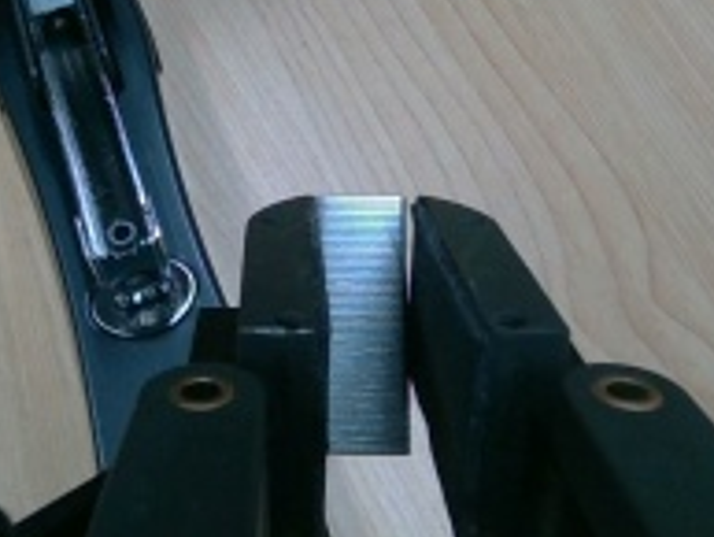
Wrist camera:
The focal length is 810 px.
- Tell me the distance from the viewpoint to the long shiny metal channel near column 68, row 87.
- Roughly 8.3 inches
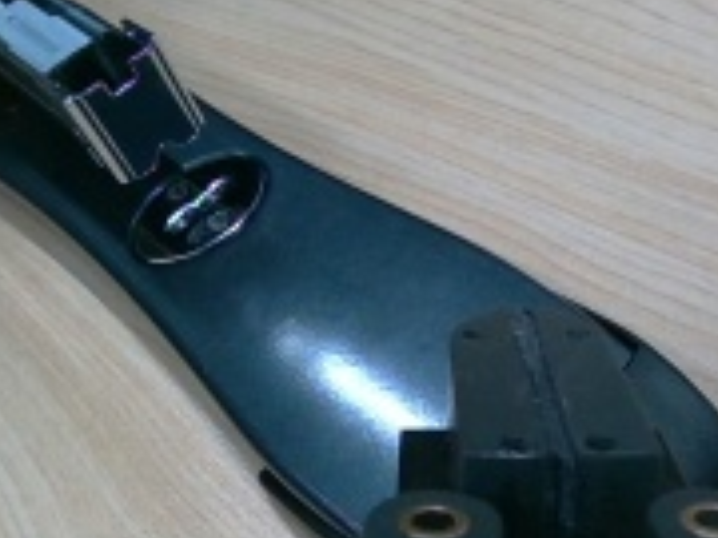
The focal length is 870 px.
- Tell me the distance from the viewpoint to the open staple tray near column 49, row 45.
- Roughly 6.2 inches
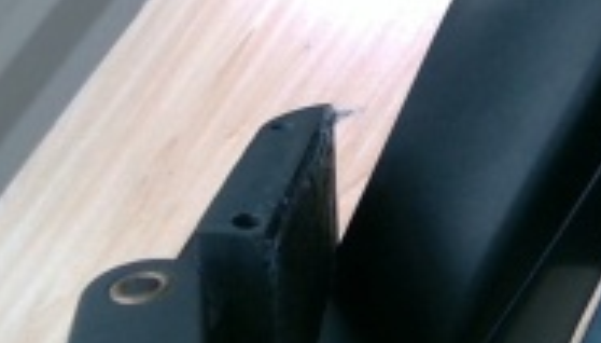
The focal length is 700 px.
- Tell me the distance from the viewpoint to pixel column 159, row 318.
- Roughly 2.6 inches
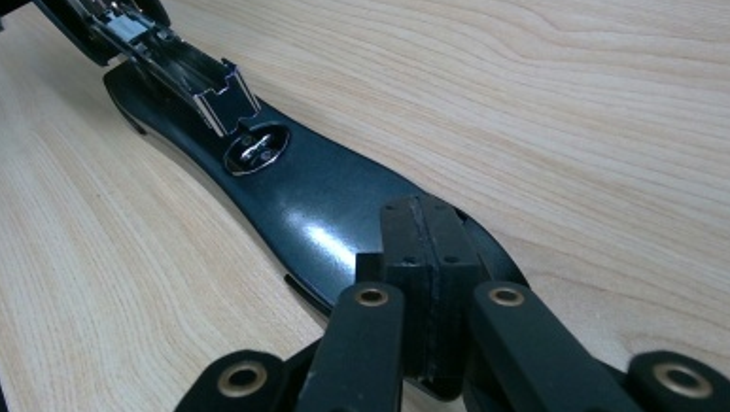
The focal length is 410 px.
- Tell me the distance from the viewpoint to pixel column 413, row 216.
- Roughly 3.7 inches
